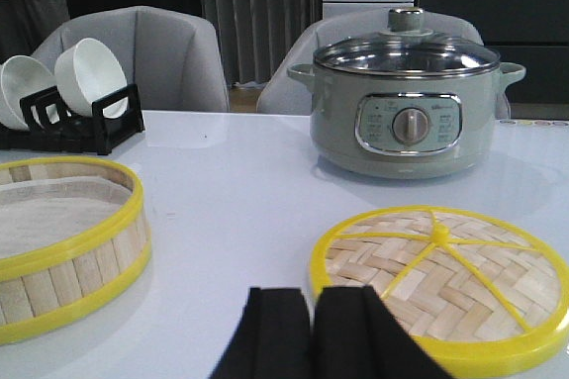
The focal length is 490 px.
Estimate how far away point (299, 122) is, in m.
0.849
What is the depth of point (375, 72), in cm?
54.6
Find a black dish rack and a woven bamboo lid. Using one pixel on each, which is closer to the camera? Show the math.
Black dish rack: pixel (75, 134), depth ≈ 72.7 cm
Woven bamboo lid: pixel (480, 291), depth ≈ 36.7 cm
Depths: 36.7 < 72.7
Answer: woven bamboo lid
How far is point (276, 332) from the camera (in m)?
0.096
